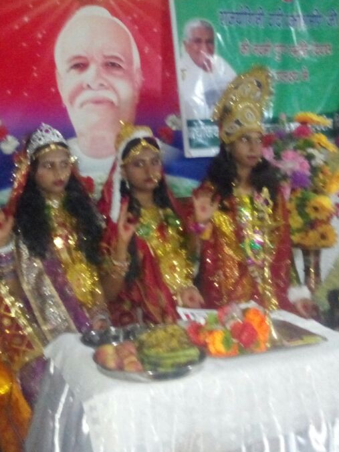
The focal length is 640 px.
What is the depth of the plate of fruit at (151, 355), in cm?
185.6
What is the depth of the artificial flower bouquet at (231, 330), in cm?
199.3
